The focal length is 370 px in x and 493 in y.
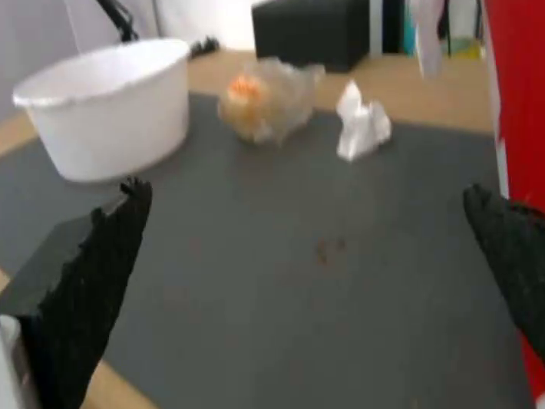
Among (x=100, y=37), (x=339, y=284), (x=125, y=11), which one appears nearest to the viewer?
(x=339, y=284)

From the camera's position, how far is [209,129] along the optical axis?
0.558m

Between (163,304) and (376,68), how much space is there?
20.46 inches

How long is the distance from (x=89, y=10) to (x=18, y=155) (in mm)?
785

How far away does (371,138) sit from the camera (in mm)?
438

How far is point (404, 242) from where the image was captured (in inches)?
12.71

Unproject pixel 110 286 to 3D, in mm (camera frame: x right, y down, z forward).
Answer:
(-41, 16, 95)

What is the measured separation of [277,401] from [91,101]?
1.086 ft

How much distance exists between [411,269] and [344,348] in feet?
0.275

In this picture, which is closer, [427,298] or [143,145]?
[427,298]

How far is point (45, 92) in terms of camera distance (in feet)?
1.760

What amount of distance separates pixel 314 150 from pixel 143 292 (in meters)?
0.242

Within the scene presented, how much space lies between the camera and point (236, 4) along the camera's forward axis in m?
0.923

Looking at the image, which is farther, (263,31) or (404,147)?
(263,31)

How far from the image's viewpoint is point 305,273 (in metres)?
0.314

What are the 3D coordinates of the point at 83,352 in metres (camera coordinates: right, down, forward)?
(-0.042, 0.025, 0.083)

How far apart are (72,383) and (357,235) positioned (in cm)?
28.5

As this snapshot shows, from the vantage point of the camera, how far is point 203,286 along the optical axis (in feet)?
1.048

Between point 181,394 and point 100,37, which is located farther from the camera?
point 100,37

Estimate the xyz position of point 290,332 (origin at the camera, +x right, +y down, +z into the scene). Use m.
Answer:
(0.013, 0.069, 0.271)

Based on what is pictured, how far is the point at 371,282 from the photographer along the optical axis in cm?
29.4

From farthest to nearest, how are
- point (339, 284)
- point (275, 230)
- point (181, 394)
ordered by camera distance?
point (275, 230) > point (339, 284) > point (181, 394)

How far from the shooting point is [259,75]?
466 millimetres
